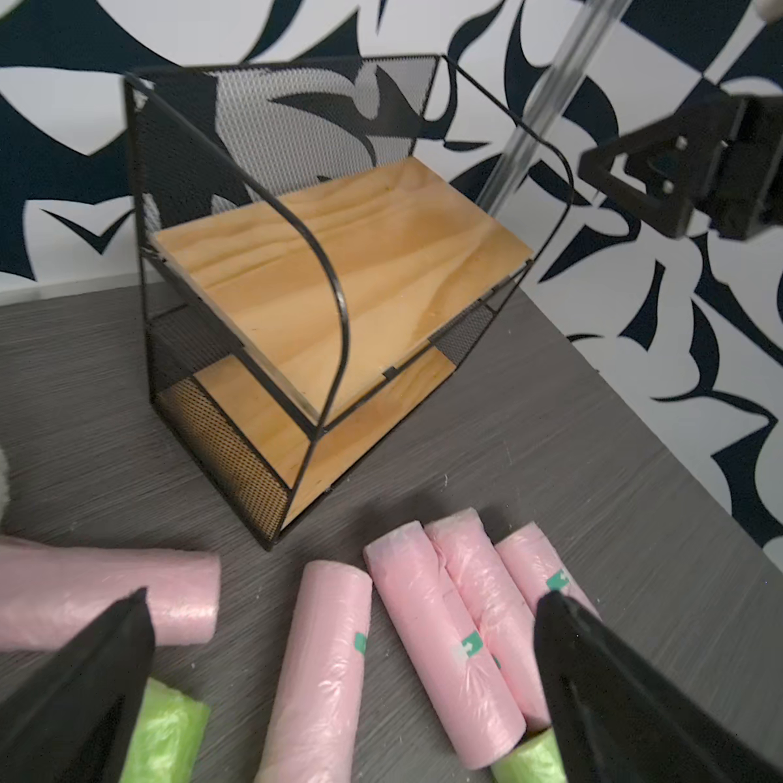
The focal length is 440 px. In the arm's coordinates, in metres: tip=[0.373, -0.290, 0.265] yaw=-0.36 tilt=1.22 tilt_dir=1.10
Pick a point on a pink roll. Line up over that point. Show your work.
Pink roll: at (474, 703)
Where the gripper would land: (217, 736)
Gap right in the image ≈ 0.159 m
Gap up in the image ≈ 0.017 m
Image right, in the arm's axes = (cos(yaw), sin(yaw)) = (cos(-0.36), sin(-0.36)) = (0.936, -0.352)
Image up, in the arm's axes = (-sin(yaw), cos(yaw)) = (0.352, 0.936)
Move = gap right × image right + gap up × image up = 0.159 × (0.936, -0.352) + 0.017 × (0.352, 0.936) = (0.155, -0.040) m
Target = tip + move = (0.373, -0.290) + (0.155, -0.040) = (0.528, -0.330) m
Length of the move = √(0.155² + (-0.040)²) = 0.160 m
Lined up before the move (within 0.02 m)? 0.160 ≥ 0.02, so no
